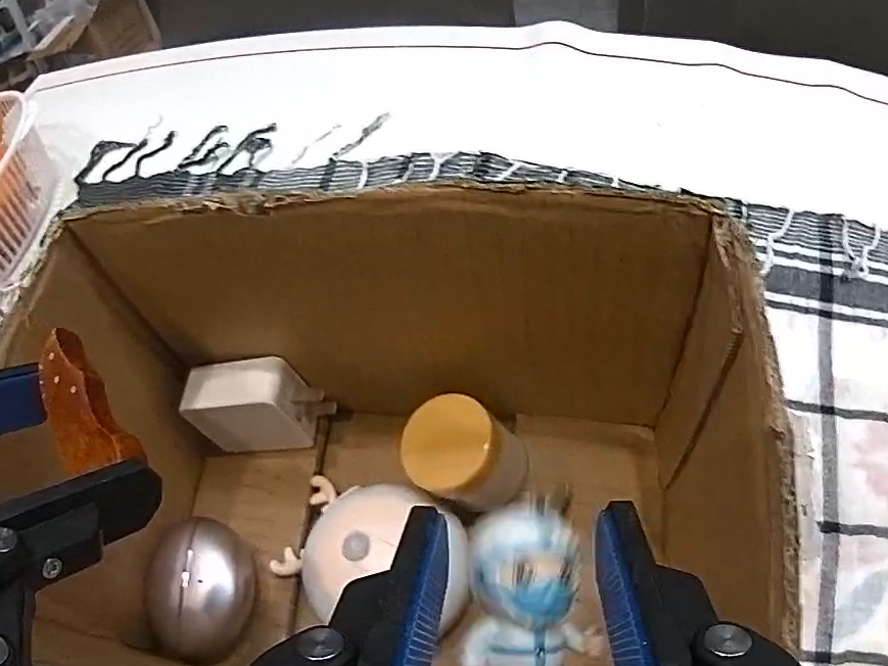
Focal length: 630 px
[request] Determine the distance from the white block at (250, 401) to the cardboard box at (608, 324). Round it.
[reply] About 6 inches
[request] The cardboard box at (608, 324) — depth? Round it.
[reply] About 8 inches
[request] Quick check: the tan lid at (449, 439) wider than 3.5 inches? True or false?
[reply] False
